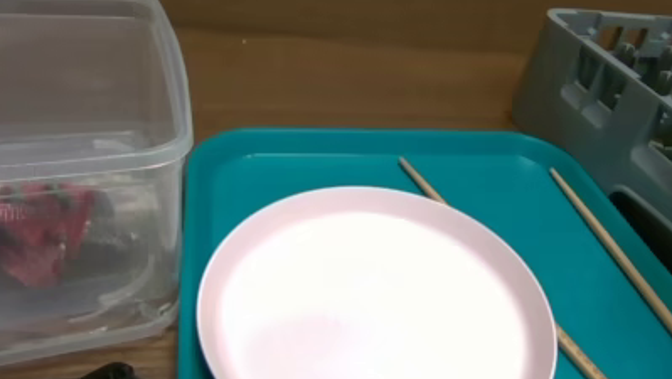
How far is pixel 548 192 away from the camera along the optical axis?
0.41m

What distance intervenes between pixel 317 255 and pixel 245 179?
0.09 meters

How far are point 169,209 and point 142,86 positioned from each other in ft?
0.51

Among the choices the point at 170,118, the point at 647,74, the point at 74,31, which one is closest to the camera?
the point at 170,118

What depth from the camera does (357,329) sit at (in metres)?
0.29

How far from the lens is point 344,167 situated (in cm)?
40.6

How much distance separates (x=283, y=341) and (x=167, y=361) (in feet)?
0.18

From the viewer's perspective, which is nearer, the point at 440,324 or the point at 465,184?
the point at 440,324

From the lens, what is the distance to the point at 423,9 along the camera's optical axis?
0.60 metres

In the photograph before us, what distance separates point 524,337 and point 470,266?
57 millimetres

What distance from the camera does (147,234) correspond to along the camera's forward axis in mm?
256

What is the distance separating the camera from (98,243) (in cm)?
24.9

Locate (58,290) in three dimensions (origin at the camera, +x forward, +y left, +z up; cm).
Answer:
(26.3, 12.4, -4.6)

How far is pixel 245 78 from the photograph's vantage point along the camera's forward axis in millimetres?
506

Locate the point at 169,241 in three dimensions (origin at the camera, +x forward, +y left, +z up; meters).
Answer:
(0.265, 0.076, -0.024)

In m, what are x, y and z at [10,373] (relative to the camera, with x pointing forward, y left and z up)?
(0.259, 0.143, -0.082)

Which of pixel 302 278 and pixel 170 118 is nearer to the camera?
pixel 170 118

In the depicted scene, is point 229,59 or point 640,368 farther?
point 229,59

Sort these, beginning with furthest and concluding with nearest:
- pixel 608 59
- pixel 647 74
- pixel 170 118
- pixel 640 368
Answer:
pixel 647 74 → pixel 608 59 → pixel 640 368 → pixel 170 118

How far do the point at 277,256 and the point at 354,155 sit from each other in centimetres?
13.0

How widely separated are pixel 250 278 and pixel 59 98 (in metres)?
0.18

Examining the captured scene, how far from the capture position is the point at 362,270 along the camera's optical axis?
12.66 inches

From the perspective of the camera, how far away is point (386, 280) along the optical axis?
317mm
